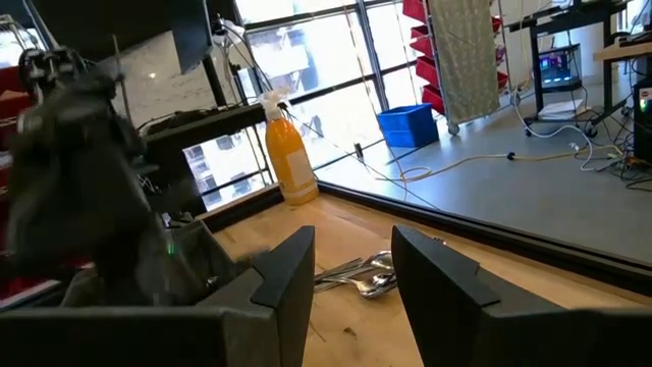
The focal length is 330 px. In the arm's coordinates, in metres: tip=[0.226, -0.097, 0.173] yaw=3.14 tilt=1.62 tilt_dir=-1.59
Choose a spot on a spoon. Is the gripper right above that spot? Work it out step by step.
Spoon: at (370, 286)
Where the gripper would land: below the picture
Gap right in the picture ≈ -0.006 m
Gap up in the picture ≈ 0.241 m
Picture right, in the arm's axes = (cos(yaw), sin(yaw)) = (cos(3.14), sin(3.14)) = (-1.000, 0.002)
Picture up, in the arm's axes = (-sin(yaw), cos(yaw)) = (-0.002, -1.000)
Move = gap right × picture right + gap up × picture up = -0.006 × (-1.000, 0.002) + 0.241 × (-0.002, -1.000) = (0.006, -0.241) m
Target = tip + move = (0.226, -0.097) + (0.006, -0.241) = (0.232, -0.338) m
Length of the move = √(0.006² + (-0.241)²) = 0.241 m
Lined up (within 0.02 m)? 0.241 ≥ 0.02, so no
